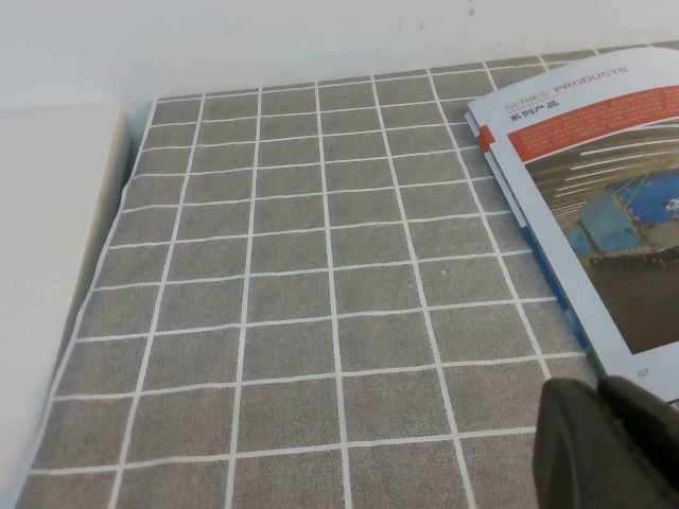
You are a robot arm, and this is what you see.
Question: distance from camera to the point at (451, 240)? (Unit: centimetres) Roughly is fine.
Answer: Depth: 39 cm.

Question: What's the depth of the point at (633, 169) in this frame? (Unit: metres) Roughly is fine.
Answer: The point at (633, 169) sits about 0.44 m away.

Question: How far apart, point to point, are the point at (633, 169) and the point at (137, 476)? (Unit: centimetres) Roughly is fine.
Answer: It's about 36 cm.

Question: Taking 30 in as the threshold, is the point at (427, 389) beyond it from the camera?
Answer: No.

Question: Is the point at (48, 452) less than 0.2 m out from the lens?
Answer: No.

